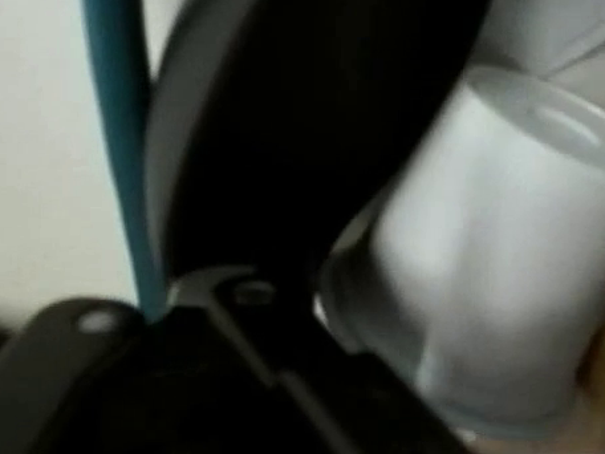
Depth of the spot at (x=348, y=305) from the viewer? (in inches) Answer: 6.3
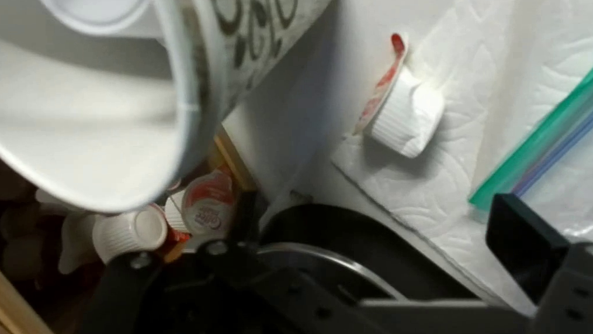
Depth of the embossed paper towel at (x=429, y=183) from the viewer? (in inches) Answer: 8.1
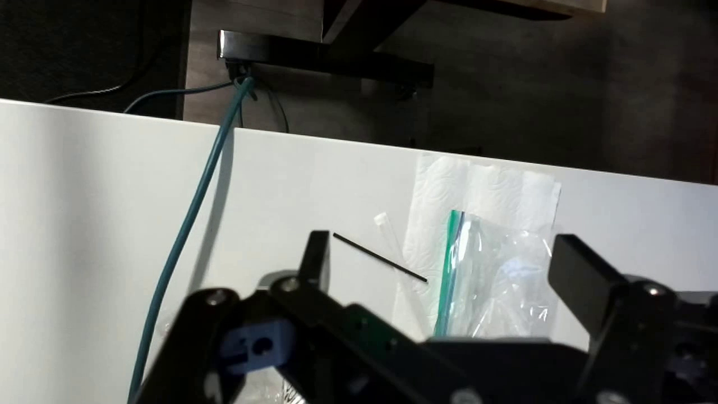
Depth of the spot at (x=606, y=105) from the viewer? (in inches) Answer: 61.6
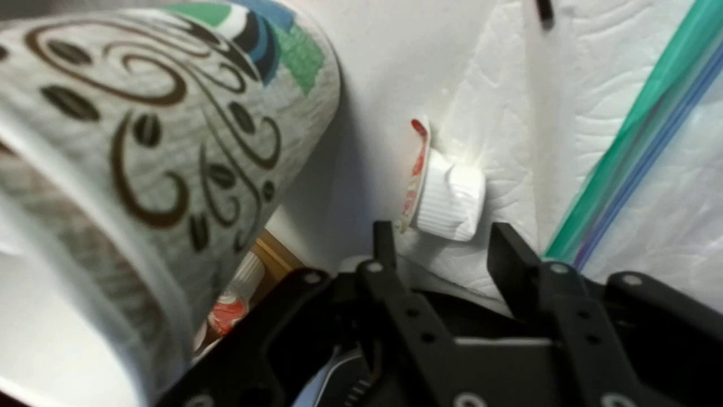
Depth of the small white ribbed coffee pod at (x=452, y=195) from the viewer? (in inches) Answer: 6.0
